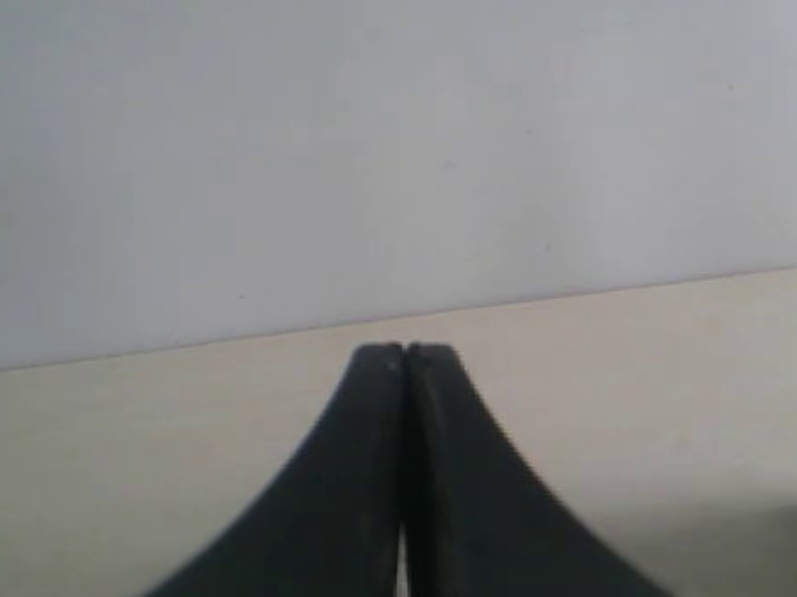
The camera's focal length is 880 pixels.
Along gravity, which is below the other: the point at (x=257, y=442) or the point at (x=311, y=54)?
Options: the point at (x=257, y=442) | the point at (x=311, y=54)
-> the point at (x=257, y=442)
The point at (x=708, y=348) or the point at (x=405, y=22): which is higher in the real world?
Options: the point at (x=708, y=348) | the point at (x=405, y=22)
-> the point at (x=405, y=22)
